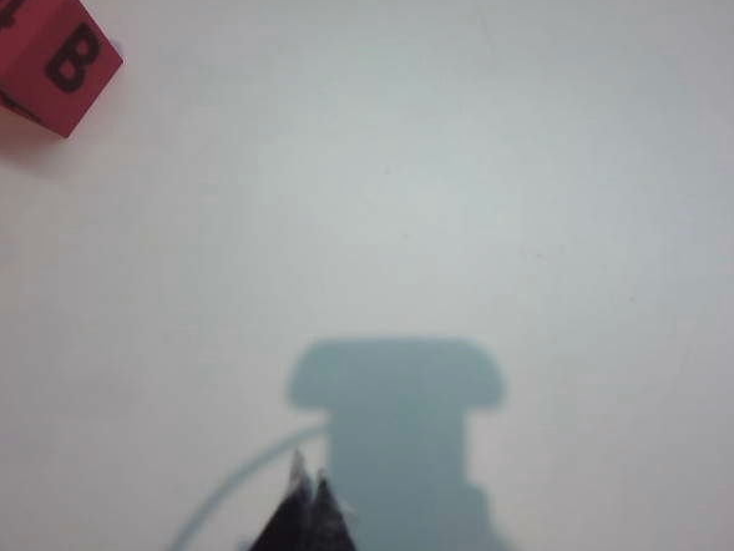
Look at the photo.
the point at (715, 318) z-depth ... 240mm.
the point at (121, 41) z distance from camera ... 302mm.
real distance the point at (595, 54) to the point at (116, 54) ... 240mm.
